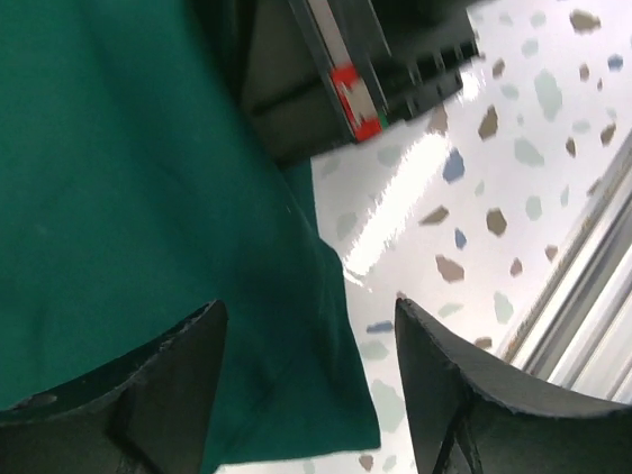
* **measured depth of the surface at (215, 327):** 135 mm
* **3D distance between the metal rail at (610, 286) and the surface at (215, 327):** 252 mm
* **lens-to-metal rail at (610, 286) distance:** 266 mm
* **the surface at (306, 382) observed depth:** 186 mm
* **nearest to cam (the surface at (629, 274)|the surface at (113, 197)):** the surface at (113, 197)
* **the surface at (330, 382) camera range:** 188 mm
